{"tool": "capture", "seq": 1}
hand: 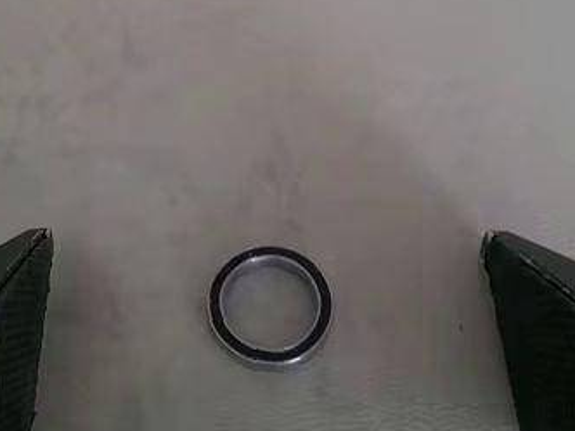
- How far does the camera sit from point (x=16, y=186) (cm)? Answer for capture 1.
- 11.7 cm
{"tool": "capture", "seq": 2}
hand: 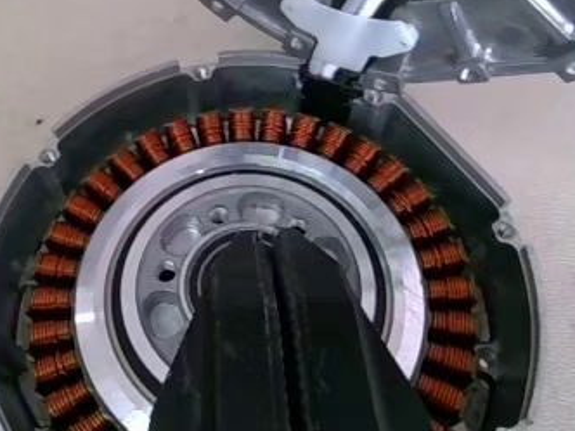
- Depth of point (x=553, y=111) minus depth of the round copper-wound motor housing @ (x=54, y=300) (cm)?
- 4.6 cm
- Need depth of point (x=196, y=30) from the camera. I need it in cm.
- 16.3 cm
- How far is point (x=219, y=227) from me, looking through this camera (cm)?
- 11.7 cm
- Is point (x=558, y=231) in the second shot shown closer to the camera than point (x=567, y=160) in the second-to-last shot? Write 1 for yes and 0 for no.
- 0
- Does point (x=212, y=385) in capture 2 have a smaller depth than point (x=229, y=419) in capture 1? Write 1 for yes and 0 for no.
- 1
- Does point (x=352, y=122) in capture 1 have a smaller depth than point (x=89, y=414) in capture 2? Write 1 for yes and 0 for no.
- 0
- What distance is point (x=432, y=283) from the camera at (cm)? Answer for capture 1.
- 11.5 cm
